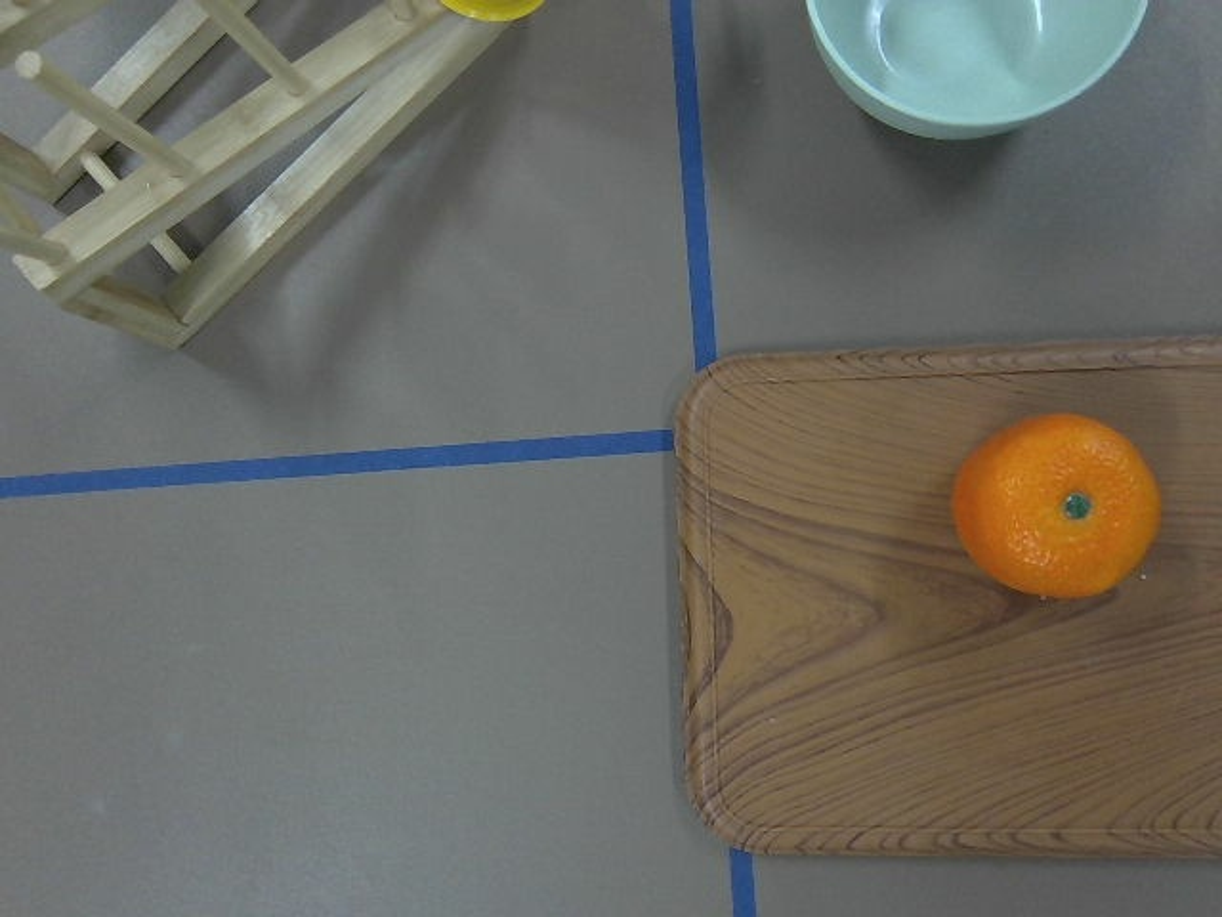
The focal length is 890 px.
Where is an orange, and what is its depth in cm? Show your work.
Pixel: (1058, 505)
Endpoints: (1056, 415), (1056, 597)
Size in pixels = 597 - 415 = 182 px
True size ≈ 6.8 cm
Distance = focal length * true size / size in pixels = 890 * 6.8 / 182 = 33.3 cm
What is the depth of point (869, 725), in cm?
37.6
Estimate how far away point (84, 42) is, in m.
0.446
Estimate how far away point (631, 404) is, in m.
0.408
